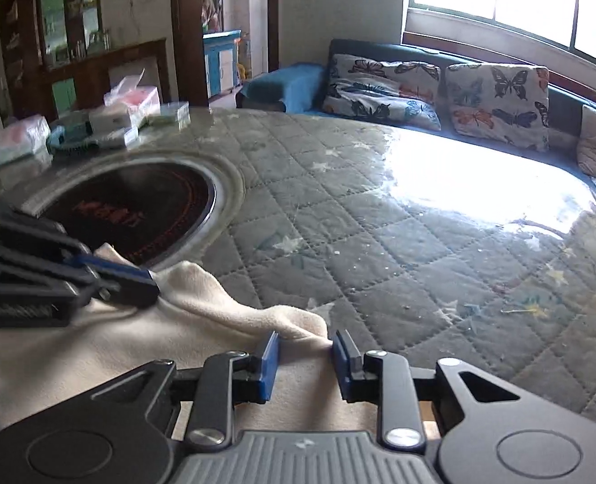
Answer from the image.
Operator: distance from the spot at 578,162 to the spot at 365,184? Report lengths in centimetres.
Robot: 187.4 cm
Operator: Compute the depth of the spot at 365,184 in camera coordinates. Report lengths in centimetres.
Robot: 34.3 cm
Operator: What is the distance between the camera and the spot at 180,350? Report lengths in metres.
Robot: 0.155 m
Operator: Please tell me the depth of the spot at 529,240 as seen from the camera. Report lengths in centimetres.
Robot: 27.1 cm
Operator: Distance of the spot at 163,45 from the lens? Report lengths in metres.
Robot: 2.135 m
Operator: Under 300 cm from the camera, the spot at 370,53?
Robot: yes
